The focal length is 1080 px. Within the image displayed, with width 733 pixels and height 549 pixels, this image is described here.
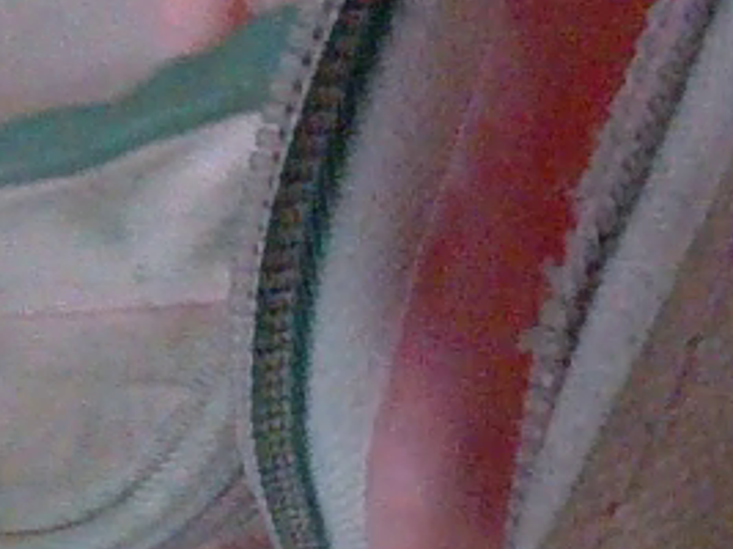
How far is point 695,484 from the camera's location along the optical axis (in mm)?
71

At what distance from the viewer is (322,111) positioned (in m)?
0.12

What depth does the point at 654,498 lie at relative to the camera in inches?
2.80

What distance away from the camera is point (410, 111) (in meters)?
0.12

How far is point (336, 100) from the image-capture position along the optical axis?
12.2 centimetres

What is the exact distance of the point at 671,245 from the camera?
0.07 meters

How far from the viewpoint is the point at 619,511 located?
0.07 m

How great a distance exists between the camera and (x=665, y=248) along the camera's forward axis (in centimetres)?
7.3

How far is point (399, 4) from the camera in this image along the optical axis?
0.391 ft
